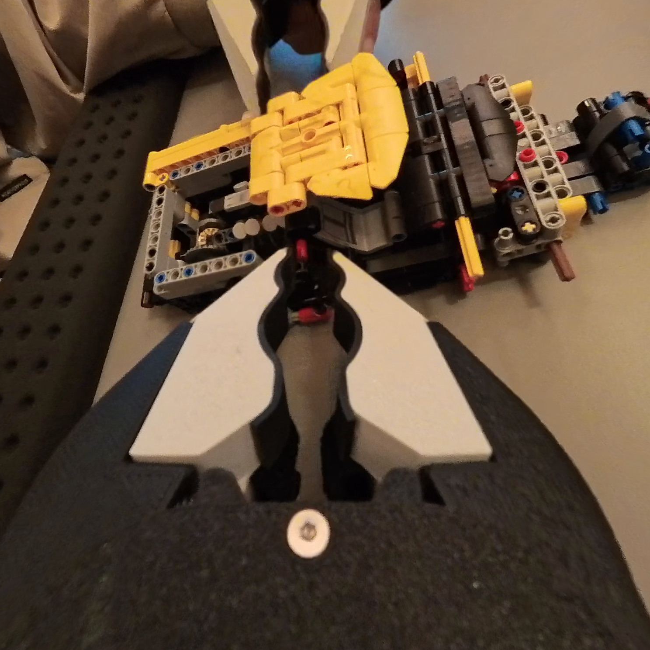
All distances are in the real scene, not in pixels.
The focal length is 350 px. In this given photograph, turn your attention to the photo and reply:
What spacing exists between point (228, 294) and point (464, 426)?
71 millimetres

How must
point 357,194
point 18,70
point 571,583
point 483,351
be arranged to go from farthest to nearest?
point 18,70 → point 483,351 → point 357,194 → point 571,583

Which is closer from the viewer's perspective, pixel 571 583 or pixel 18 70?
pixel 571 583

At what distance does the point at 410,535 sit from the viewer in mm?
53

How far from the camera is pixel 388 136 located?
0.117m

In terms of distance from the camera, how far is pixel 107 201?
0.249 meters

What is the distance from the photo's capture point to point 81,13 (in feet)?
0.871

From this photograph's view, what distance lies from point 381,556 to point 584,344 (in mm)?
129

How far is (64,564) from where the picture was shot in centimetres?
5.3

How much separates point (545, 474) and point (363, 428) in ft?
0.104

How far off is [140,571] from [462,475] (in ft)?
0.167

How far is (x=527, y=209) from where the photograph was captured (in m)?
0.131

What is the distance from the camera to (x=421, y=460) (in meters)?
0.066

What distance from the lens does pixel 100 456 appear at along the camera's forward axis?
6.5 cm

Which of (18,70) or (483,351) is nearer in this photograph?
(483,351)

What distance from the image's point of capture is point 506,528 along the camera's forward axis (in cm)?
5.8

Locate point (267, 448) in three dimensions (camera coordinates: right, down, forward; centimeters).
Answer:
(-1.2, 2.5, 7.5)

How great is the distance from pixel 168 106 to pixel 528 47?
276 millimetres

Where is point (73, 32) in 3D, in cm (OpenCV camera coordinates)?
(-21.7, -25.2, 27.3)

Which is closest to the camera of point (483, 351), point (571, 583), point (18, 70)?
point (571, 583)

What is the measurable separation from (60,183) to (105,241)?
94 millimetres

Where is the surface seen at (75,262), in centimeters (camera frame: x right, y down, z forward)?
(-17.1, -4.4, 23.4)

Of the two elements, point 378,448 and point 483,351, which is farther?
point 483,351
